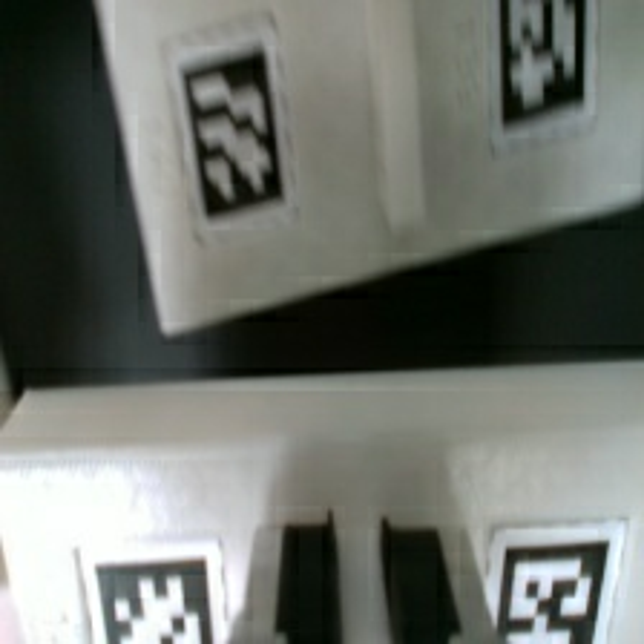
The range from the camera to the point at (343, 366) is 5.1 inches.
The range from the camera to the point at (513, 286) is 5.0 inches.
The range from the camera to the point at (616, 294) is 5.1 inches.
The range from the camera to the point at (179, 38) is 3.9 inches.
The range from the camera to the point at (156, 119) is 4.0 inches.
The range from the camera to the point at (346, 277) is 4.4 inches.
